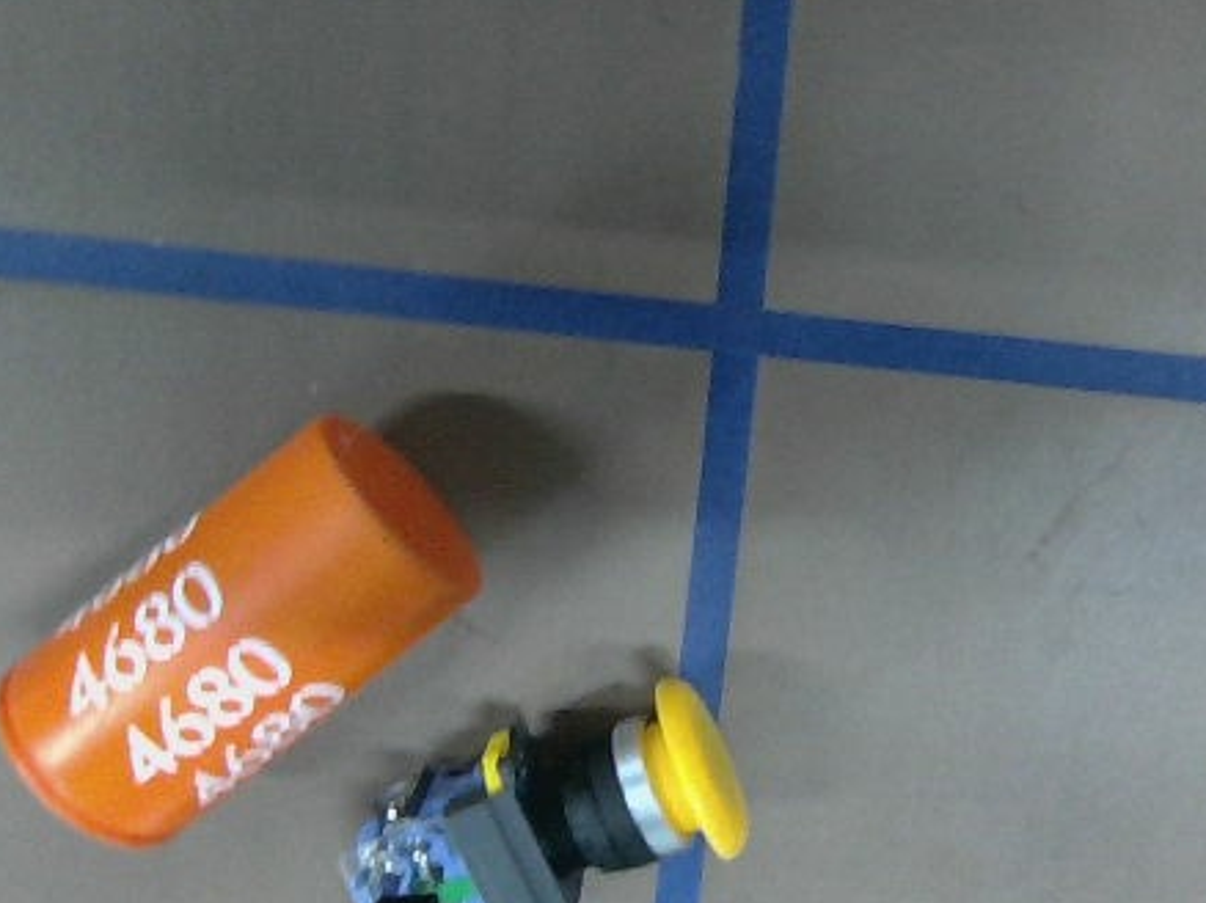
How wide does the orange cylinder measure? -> roughly 1.7 inches
